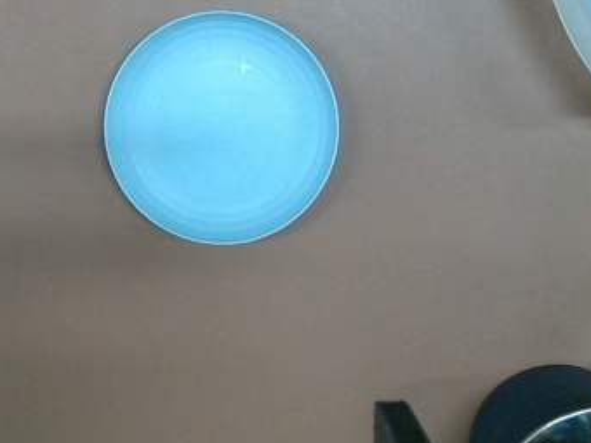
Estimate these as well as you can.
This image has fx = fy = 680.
The blue plate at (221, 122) is how far from the camera? Measure in centimeters.
59.0
Which side of the fingers is the blue plate on, and how far over? Measure in centimeters.
right: 1.3
